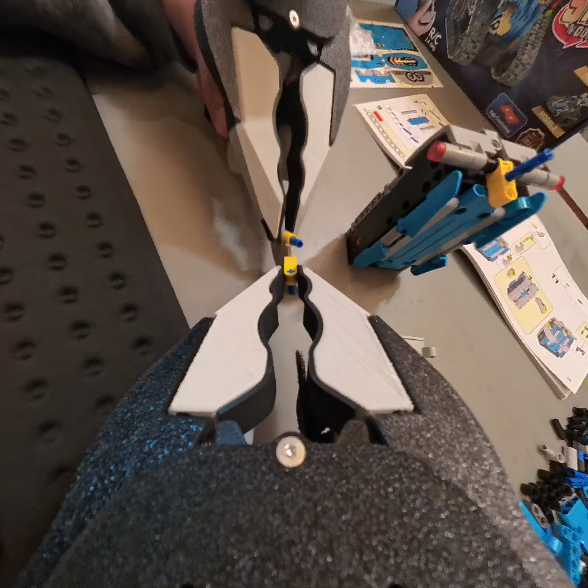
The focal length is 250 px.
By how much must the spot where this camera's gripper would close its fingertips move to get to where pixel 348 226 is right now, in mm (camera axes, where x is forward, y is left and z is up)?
(77, -52, 48)

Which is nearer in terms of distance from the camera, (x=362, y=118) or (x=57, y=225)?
(x=57, y=225)

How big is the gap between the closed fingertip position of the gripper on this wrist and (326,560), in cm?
12.7

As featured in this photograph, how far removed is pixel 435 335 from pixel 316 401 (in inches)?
7.25

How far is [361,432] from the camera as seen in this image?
5.8cm

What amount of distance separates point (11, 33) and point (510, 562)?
1.173ft

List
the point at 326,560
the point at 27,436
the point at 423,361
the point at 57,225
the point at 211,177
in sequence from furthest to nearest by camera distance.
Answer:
the point at 211,177 → the point at 57,225 → the point at 27,436 → the point at 423,361 → the point at 326,560

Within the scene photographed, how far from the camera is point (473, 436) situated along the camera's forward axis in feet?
0.189

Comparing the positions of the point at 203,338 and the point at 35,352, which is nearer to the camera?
the point at 203,338

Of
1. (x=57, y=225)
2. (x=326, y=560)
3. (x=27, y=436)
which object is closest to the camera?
(x=326, y=560)

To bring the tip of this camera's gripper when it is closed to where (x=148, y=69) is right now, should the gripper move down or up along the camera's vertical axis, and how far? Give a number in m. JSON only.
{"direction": "up", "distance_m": 0.186}

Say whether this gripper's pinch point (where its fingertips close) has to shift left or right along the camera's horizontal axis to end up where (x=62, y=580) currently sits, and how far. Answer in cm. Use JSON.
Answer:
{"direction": "left", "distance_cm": 3.4}

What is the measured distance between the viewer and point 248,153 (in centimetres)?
13.4

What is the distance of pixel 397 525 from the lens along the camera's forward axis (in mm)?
42

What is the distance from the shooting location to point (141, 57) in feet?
0.667

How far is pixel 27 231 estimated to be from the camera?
14.1cm

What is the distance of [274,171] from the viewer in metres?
0.142

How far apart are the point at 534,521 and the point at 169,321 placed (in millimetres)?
288

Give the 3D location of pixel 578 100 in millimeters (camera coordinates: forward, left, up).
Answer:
(278, -321, 218)

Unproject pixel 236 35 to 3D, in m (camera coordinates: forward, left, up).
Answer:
(0.118, 0.028, 0.124)

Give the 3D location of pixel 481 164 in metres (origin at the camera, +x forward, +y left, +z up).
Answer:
(0.117, -0.089, 0.061)

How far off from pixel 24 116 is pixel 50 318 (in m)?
0.140

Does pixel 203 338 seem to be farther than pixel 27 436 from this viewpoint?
No

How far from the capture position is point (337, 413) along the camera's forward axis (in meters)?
0.070

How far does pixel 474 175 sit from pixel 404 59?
0.355 metres

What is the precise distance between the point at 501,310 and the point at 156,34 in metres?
0.376

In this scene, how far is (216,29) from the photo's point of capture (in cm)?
11.4
